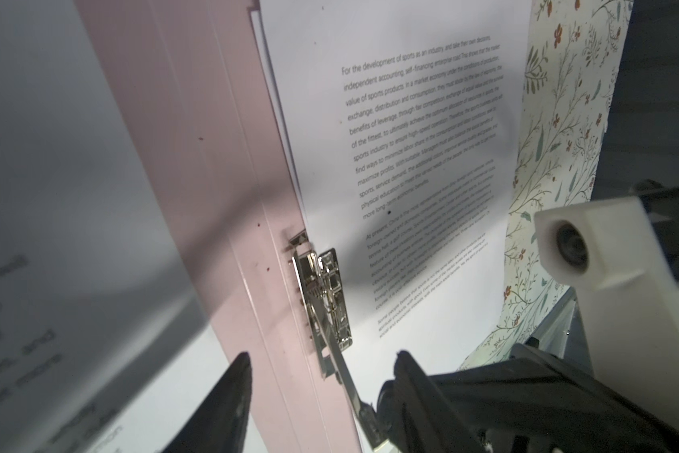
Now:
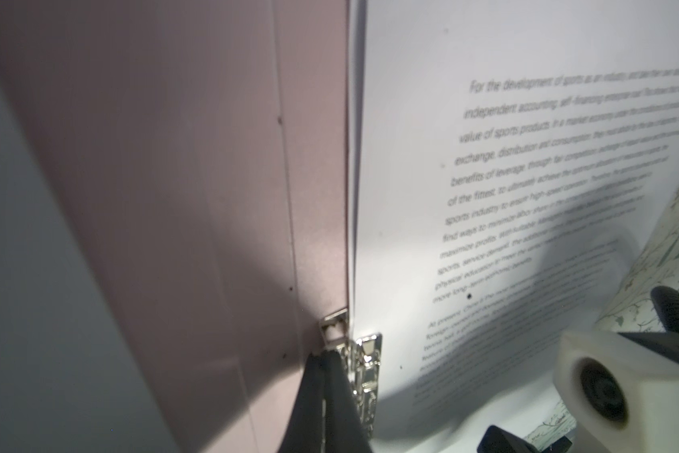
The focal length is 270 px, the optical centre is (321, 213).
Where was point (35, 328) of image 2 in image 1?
out of view
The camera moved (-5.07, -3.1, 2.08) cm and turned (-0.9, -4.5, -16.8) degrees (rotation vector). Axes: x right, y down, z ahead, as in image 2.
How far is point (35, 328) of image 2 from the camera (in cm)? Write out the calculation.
In image 1: out of view, so can't triangulate
Depth: about 6.1 cm
